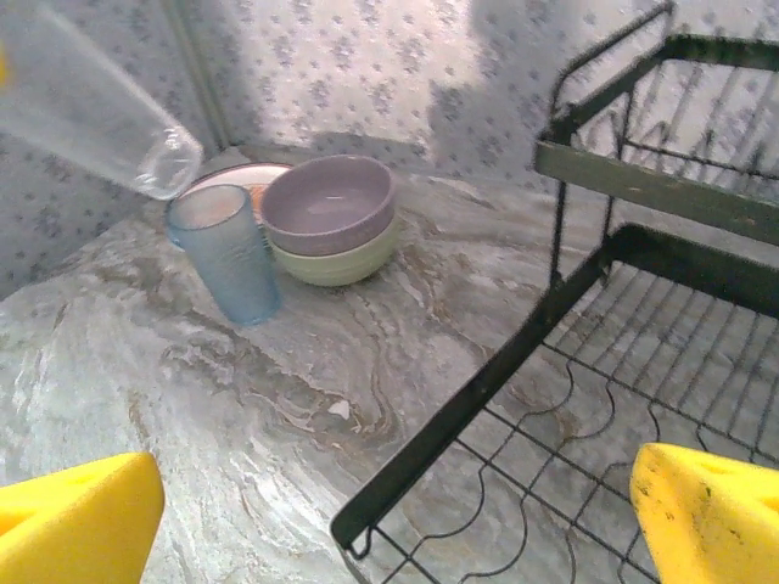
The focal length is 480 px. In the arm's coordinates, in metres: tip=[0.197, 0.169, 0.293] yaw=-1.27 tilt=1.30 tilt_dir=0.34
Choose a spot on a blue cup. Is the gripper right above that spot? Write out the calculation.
Blue cup: pixel (212, 224)
Going straight down, the gripper lands: below the image
Gap right in the image ≈ -0.201 m
Gap up in the image ≈ 0.357 m
Image right, in the arm's axes = (cos(yaw), sin(yaw)) = (cos(-1.27), sin(-1.27)) = (0.296, -0.955)
Image up, in the arm's axes = (-sin(yaw), cos(yaw)) = (0.955, 0.296)
Move = gap right × image right + gap up × image up = -0.201 × (0.296, -0.955) + 0.357 × (0.955, 0.296) = (0.281, 0.298) m
Target = tip + move = (0.197, 0.169) + (0.281, 0.298) = (0.478, 0.467) m
Distance to move = √(0.281² + 0.298²) = 0.410 m
Lined up (within 0.02 m)? 0.410 ≥ 0.02, so no
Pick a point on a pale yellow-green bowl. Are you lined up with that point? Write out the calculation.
Pale yellow-green bowl: pixel (349, 267)
Going straight down, the gripper lands: below the image
Gap right in the image ≈ -0.075 m
Gap up in the image ≈ 0.357 m
Image right, in the arm's axes = (cos(yaw), sin(yaw)) = (cos(-1.27), sin(-1.27)) = (0.296, -0.955)
Image up, in the arm's axes = (-sin(yaw), cos(yaw)) = (0.955, 0.296)
Move = gap right × image right + gap up × image up = -0.075 × (0.296, -0.955) + 0.357 × (0.955, 0.296) = (0.319, 0.177) m
Target = tip + move = (0.197, 0.169) + (0.319, 0.177) = (0.516, 0.346) m
Distance to move = √(0.319² + 0.177²) = 0.365 m
Lined up (within 0.02 m)? 0.365 ≥ 0.02, so no
